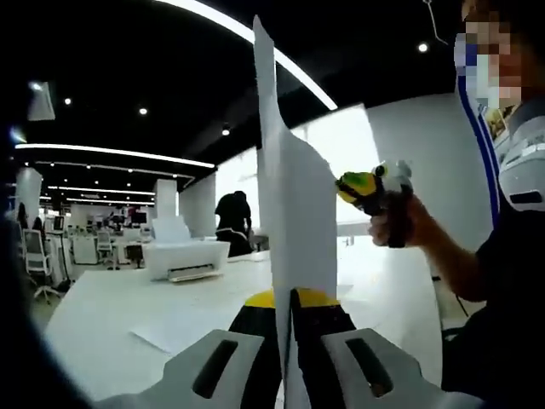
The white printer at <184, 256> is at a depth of 0.7 m.
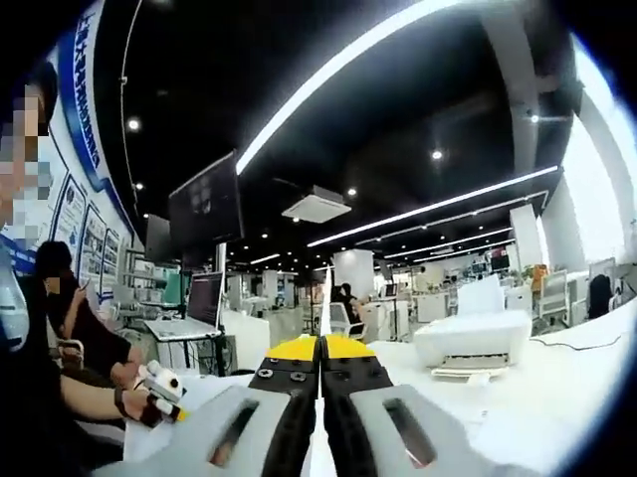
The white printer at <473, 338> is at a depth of 0.5 m.
